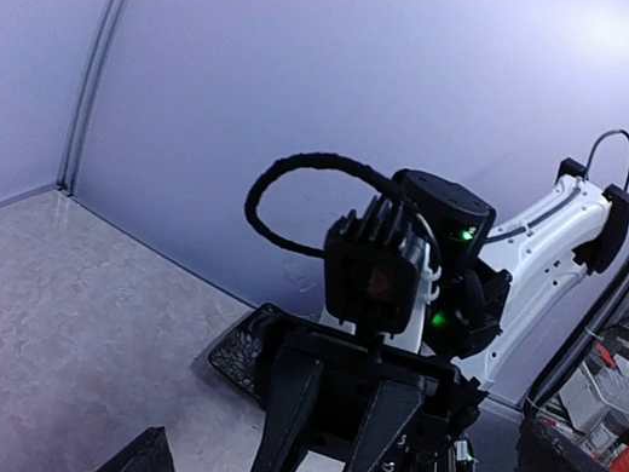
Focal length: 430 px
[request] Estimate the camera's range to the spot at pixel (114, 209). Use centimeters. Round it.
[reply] 80
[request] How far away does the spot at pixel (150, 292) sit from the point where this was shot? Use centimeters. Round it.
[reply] 61
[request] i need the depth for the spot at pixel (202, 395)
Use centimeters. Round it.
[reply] 48
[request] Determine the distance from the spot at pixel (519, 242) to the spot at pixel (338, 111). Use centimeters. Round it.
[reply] 39
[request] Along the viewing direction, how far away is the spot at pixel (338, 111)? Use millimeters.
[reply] 640
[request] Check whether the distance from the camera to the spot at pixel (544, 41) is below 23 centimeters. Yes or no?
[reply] no
